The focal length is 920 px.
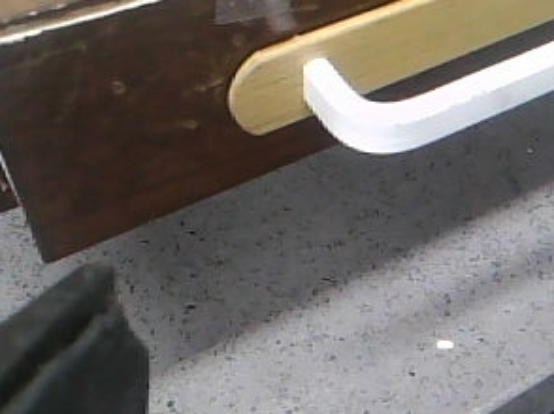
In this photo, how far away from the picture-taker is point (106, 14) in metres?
0.205

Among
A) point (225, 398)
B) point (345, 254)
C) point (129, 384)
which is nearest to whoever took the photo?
point (129, 384)

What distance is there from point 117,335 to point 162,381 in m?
0.258

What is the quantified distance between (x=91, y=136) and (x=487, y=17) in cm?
11.1

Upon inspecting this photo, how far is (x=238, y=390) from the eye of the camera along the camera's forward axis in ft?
1.155

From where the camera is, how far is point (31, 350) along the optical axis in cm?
9.2

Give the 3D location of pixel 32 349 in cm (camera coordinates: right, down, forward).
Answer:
(-2.3, 1.3, 9.3)

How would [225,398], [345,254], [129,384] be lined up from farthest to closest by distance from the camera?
[345,254], [225,398], [129,384]

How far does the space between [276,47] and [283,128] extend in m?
0.031

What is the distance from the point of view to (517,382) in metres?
0.346

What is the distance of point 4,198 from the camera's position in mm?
409

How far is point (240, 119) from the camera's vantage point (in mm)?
244

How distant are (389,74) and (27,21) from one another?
97mm

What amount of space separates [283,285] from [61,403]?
0.286 m

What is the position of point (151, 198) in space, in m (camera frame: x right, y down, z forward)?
(-0.033, -0.003, 0.252)

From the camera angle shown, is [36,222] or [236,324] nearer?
[36,222]

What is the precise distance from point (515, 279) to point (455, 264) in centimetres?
2.5

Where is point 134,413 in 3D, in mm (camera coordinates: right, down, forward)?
(-16, 23, 112)

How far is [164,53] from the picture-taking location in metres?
0.221

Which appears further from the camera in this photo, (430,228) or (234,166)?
(430,228)

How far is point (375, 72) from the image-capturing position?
248 mm

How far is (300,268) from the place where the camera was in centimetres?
38.4

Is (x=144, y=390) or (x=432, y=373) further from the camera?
(x=432, y=373)
